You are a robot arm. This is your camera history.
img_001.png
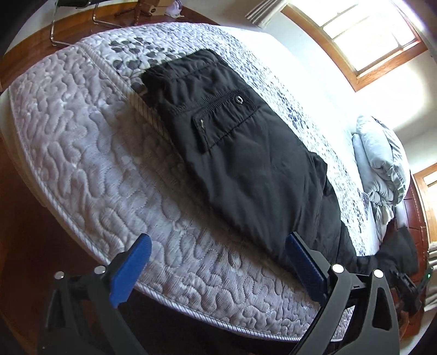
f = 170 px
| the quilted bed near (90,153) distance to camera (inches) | 5.5 |
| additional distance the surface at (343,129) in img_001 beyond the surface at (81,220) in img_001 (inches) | 36.8 |
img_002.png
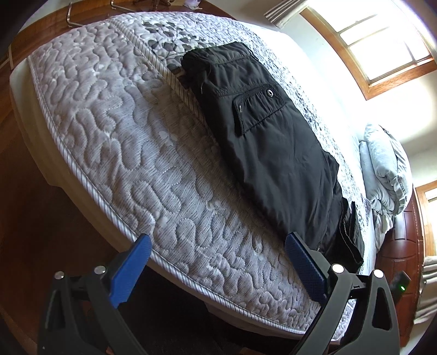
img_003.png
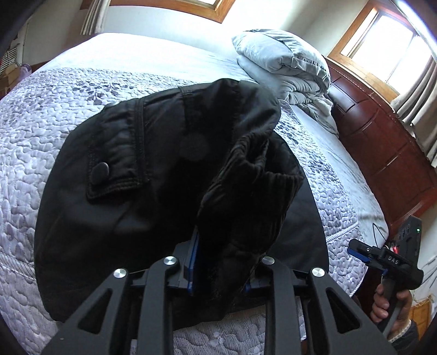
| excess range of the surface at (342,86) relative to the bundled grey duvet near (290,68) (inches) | 8.5 |
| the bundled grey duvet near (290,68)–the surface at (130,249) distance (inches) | 45.5 |
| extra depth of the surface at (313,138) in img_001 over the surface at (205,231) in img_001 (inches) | 13.1 |
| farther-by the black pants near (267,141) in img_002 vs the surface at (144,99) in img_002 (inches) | 1.9 |
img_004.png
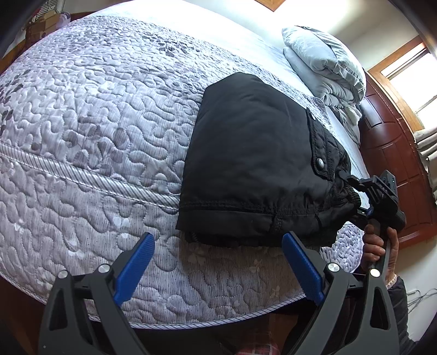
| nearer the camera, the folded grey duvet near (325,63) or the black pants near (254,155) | black pants |
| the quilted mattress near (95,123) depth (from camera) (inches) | 6.2 |
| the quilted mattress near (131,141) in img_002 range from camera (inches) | 5.7 |
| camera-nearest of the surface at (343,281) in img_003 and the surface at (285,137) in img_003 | surface at (343,281) in img_003 |
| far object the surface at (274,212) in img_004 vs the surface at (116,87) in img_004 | surface at (116,87) in img_004 |
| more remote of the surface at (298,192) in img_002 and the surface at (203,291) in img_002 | surface at (298,192) in img_002 |
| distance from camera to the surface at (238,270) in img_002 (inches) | 7.2 |
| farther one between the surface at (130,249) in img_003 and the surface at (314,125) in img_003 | surface at (314,125) in img_003 |
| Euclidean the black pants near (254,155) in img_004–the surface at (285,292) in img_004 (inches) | 9.1 |
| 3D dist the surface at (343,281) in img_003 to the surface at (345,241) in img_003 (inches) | 5.0 |
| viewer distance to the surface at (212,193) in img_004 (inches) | 6.0 |
